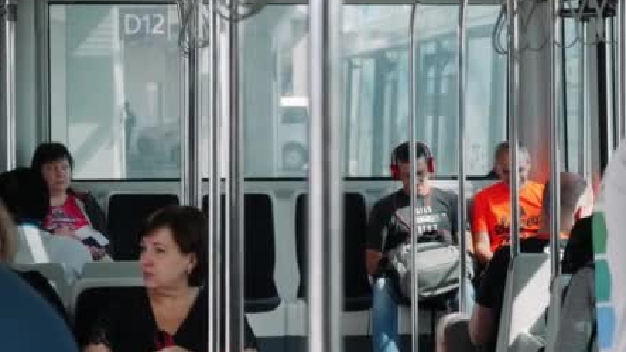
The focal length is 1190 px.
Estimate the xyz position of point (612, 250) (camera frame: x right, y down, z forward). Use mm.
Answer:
(442, 111, 1750)

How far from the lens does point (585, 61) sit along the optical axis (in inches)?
225

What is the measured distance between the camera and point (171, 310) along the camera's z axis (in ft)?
10.0

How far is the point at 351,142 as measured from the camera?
709cm

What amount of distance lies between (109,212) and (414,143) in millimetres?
2561

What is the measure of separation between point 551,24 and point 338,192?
9.87 feet

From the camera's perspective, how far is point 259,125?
726 centimetres

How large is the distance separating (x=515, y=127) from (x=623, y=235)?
2.42 metres

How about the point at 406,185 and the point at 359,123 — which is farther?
the point at 359,123

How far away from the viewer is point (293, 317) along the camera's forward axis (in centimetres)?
661

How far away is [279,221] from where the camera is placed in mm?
6854

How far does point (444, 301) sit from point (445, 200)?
777 mm

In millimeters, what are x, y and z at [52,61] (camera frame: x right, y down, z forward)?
(-1500, -661, 6937)

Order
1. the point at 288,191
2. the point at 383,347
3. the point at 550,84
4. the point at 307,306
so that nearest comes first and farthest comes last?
the point at 307,306, the point at 550,84, the point at 383,347, the point at 288,191

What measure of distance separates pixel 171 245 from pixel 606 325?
4.78 feet

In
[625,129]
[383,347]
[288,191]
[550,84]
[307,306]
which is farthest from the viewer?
[288,191]

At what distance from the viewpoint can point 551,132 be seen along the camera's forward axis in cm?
369

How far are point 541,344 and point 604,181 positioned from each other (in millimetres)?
1914

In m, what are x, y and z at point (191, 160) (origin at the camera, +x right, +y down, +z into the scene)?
(-0.46, -0.06, 4.55)

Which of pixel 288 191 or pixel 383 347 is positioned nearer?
pixel 383 347

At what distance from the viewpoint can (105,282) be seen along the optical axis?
10.6 feet

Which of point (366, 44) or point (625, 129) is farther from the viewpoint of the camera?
point (366, 44)

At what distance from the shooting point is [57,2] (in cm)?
689
